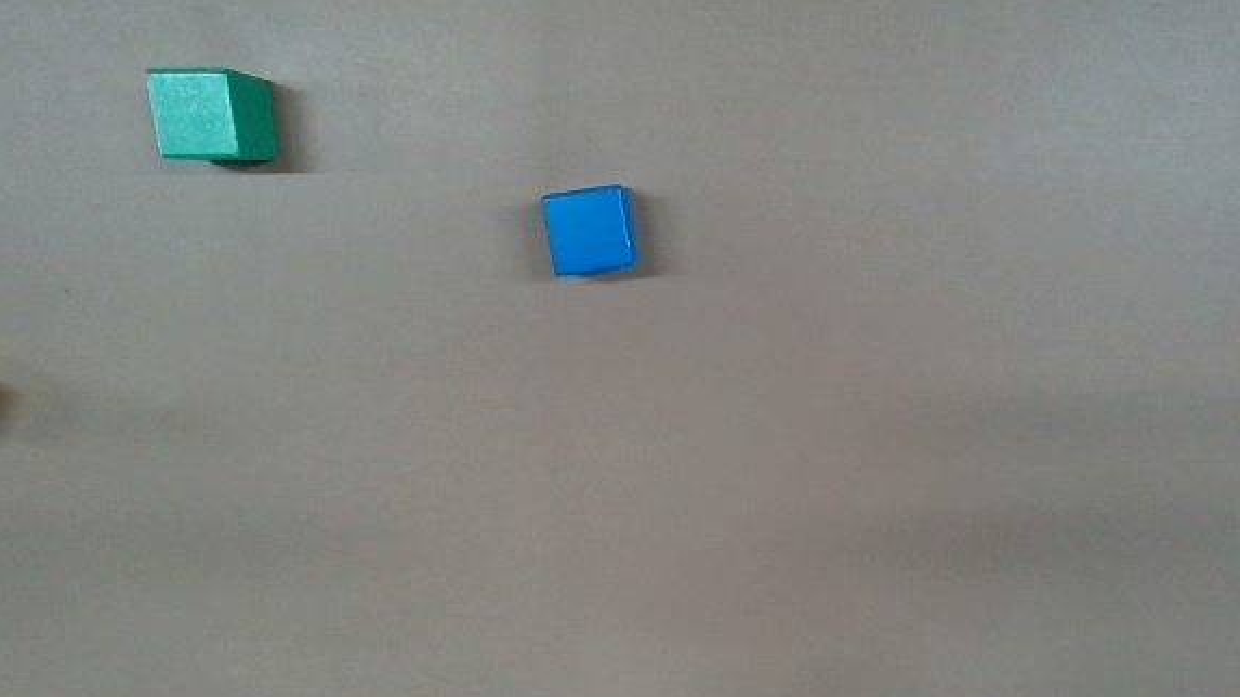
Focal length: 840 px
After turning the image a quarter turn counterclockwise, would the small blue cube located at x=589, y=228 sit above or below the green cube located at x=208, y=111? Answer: Above.
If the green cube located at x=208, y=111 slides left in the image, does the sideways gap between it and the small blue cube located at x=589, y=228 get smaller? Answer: No.
